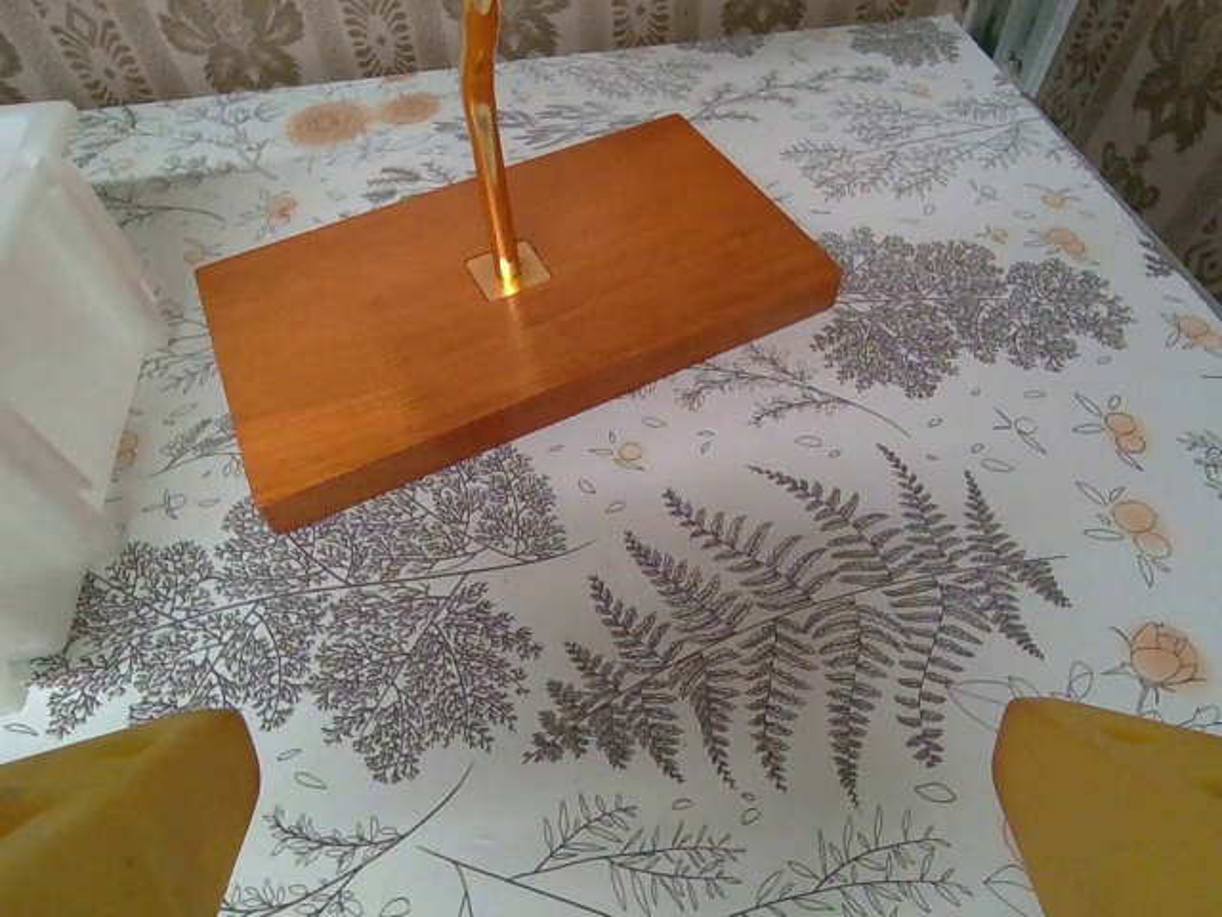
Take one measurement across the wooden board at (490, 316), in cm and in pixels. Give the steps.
Physical span ≈ 21.0 cm
Edge pixels: (229, 404), (787, 218)
Apparent span = √((787 - 229)² + (404 - 218)²) = 588 px
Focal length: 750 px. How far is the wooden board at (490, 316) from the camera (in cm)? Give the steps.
Distance = focal length × physical span / apparent span = 750 × 21.0 / 588 = 26.8 cm
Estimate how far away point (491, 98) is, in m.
0.214
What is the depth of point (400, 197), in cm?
33.0
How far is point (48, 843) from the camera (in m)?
0.062
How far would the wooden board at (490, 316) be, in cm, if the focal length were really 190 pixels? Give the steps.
Distance = focal length × physical span / apparent span = 190 × 21.0 / 588 = 6.8 cm
